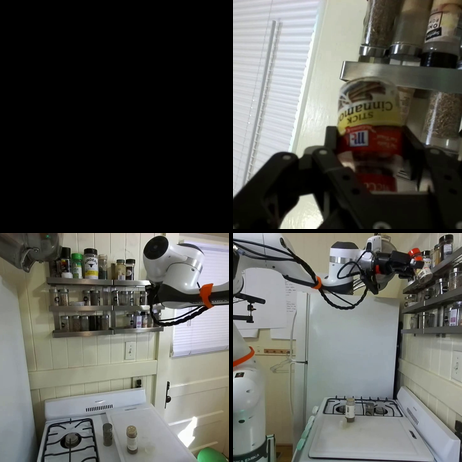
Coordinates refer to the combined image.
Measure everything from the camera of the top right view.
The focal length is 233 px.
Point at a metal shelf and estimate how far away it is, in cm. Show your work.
Location: (435, 79)
Opposite edges: (432, 90), (433, 67)
Size in pixels = √((433 − 432)² + (90 − 67)²) = 23 px
Physical size ≈ 2.4 cm
Depth = focal length × physical size / size in pixels = 233 × 2.4 / 23 = 24.3 cm
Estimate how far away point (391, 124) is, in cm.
14.6
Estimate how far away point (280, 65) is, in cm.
57.0
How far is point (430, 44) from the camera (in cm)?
28.7
